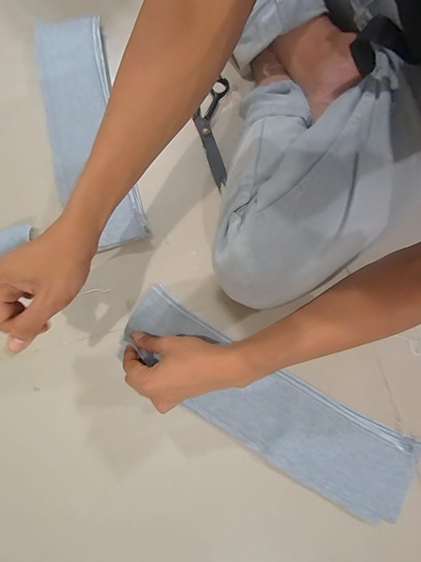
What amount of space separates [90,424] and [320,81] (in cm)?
56.0

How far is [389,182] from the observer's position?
1.078 ft

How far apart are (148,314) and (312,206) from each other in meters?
0.25

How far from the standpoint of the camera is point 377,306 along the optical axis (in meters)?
0.29

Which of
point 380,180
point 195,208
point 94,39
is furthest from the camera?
point 94,39

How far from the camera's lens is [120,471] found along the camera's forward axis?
39.0 centimetres

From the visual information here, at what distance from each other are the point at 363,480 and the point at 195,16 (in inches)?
20.54

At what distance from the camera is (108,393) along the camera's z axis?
1.350ft

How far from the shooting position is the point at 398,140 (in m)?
0.34

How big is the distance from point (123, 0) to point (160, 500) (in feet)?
2.73

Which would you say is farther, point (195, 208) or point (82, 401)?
point (195, 208)

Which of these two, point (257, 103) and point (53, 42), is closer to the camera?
point (257, 103)

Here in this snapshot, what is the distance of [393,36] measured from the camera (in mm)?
322

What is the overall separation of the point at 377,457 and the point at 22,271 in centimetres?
46.0

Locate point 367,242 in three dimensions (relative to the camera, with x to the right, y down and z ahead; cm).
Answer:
(17.6, -4.3, 33.8)

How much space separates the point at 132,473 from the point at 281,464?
0.19 meters

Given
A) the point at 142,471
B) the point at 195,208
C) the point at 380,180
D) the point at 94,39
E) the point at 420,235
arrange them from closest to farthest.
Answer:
1. the point at 380,180
2. the point at 142,471
3. the point at 195,208
4. the point at 94,39
5. the point at 420,235

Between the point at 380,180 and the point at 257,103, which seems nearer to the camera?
the point at 380,180

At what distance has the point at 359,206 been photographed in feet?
1.06

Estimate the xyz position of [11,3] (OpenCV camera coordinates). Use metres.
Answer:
(-0.366, -0.512, 0.545)

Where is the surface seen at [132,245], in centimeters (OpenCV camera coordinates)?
(-11.8, -5.3, 44.9)

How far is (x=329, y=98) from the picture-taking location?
40.5cm

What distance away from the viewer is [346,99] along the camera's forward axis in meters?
0.38
